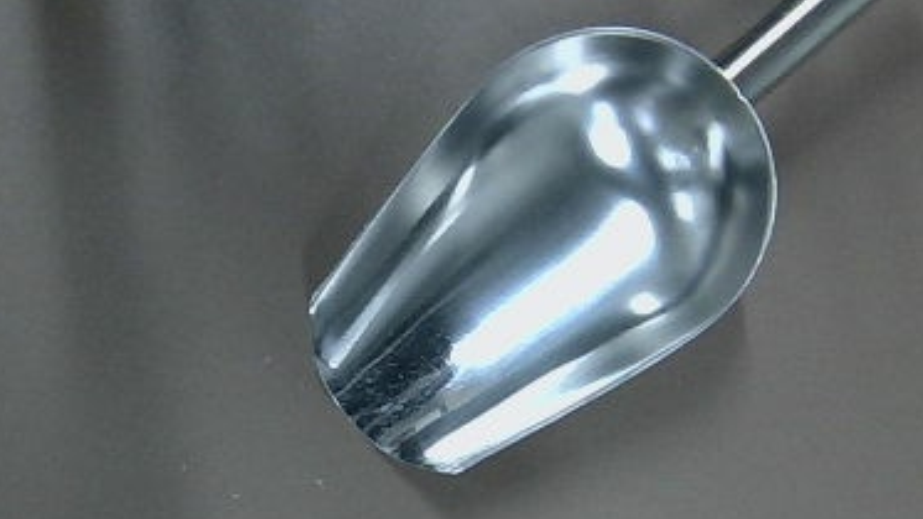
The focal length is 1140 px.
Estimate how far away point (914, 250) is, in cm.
36.5
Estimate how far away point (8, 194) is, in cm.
36.8
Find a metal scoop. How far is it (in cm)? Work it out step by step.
Location: (585, 218)
Opposite edges: (596, 31), (751, 279)
Size in pixels = sqrt((751 - 596)^2 + (279 - 31)^2) = 292 px
True size: about 8.4 cm
Distance = focal length * true size / size in pixels = 1140 * 8.4 / 292 = 32.8 cm
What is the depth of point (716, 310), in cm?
32.8
